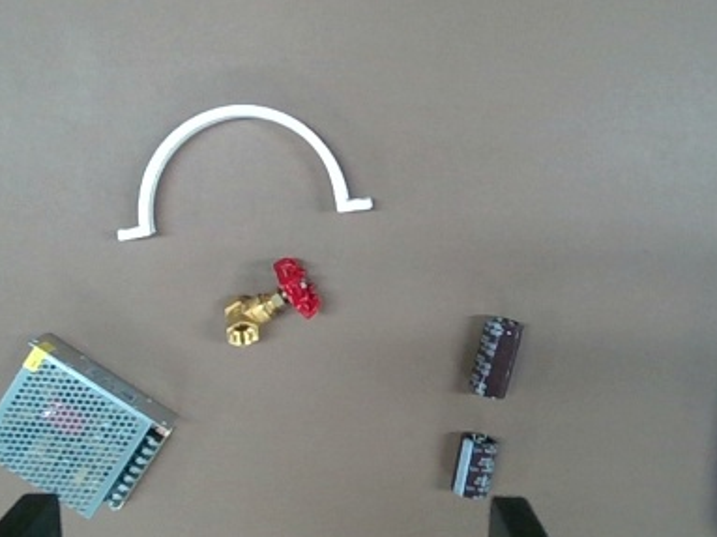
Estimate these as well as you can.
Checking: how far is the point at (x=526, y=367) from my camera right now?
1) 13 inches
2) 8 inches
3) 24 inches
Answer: 3) 24 inches
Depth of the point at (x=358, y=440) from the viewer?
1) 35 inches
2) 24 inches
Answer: 2) 24 inches
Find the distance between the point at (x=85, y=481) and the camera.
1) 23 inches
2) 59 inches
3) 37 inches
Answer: 1) 23 inches
